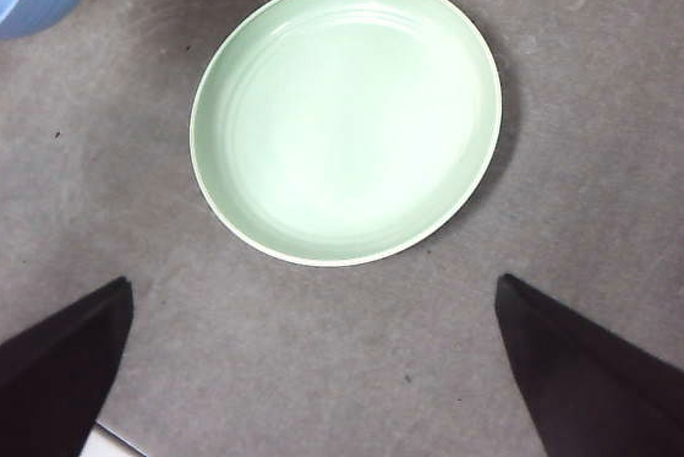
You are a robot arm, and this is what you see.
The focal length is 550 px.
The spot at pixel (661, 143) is 0 cm above the table.
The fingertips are 21 cm off the table.
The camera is 33 cm above the table.
